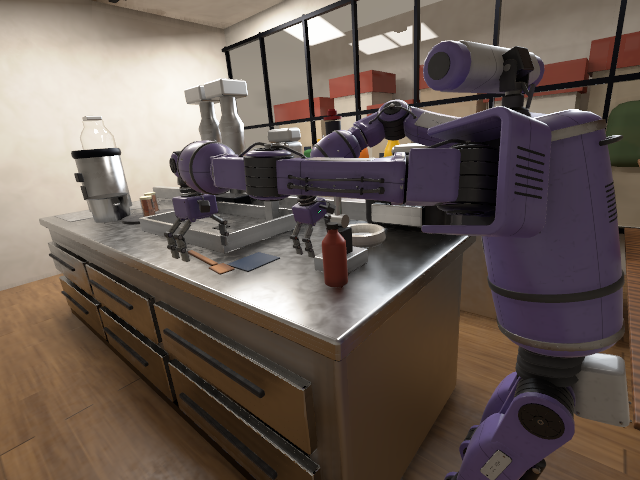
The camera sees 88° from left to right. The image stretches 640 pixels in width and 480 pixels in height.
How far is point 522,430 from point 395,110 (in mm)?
849

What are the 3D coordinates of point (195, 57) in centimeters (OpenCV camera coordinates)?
(-199.7, -292.7, 531.3)

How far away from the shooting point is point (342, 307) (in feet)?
3.31

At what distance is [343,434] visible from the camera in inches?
39.67

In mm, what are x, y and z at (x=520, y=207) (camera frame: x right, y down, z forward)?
(283, -46, 468)

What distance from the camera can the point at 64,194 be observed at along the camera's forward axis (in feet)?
13.97

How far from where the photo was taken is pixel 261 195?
0.63 m

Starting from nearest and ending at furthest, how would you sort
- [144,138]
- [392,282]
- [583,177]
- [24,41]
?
[583,177] < [392,282] < [24,41] < [144,138]

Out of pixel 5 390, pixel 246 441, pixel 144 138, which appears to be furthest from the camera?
pixel 144 138

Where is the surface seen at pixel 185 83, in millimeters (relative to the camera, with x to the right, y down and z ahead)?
(-2130, -2479, 5247)

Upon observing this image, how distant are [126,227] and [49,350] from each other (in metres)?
1.25

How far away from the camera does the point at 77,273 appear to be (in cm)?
253.4

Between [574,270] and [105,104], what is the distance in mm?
5462

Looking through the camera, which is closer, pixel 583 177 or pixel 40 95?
pixel 583 177

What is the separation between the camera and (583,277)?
0.57 metres

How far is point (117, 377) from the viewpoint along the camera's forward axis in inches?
87.67

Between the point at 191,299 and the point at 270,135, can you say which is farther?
the point at 270,135

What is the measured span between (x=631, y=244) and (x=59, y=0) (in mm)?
6184

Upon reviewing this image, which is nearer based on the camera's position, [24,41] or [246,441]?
[246,441]

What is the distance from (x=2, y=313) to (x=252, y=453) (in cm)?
357.0

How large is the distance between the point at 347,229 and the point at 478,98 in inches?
115.42

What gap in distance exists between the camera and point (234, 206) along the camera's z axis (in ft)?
7.99

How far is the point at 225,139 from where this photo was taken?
2.59 meters
